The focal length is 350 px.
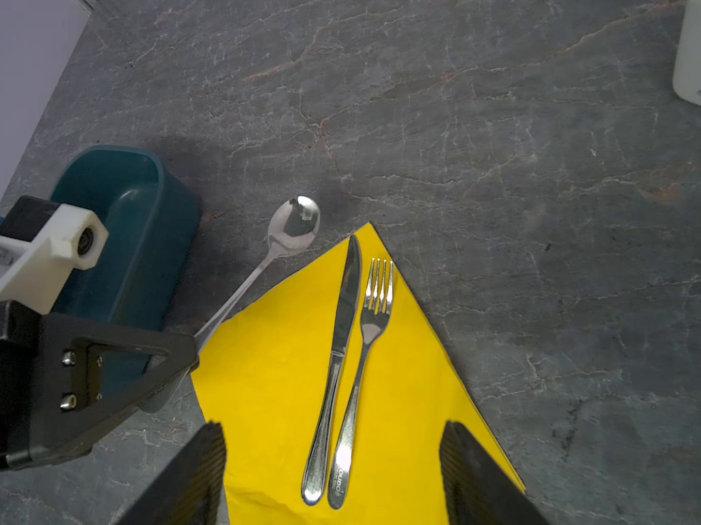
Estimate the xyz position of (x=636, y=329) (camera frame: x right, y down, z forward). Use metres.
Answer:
(0.174, 0.038, 0.227)

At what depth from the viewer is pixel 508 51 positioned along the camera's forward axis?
0.302 m

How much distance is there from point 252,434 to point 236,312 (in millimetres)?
96

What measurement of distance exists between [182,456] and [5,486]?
0.446m

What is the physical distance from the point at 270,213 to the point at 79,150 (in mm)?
358

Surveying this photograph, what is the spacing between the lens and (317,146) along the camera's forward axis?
340 mm

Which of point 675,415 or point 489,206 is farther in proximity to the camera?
point 489,206

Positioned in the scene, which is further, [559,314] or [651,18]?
[651,18]

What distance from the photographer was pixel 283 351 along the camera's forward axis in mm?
291

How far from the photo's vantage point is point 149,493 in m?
0.073

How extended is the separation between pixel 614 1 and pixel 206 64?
43.1 cm

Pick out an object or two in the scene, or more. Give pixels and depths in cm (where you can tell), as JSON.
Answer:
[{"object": "spoon", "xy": [291, 224]}, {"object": "dark teal tray", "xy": [130, 224], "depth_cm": 39.3}, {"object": "yellow paper napkin", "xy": [276, 384], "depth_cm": 28.6}, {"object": "knife", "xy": [343, 341], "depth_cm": 27.7}]

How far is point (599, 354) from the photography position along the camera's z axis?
229 mm

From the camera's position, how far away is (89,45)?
552mm

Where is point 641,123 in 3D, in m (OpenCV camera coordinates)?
(0.206, -0.093, 0.255)

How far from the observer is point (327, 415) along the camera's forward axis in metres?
0.266

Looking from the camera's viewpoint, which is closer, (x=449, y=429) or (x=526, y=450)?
(x=449, y=429)

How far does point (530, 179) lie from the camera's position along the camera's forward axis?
269mm
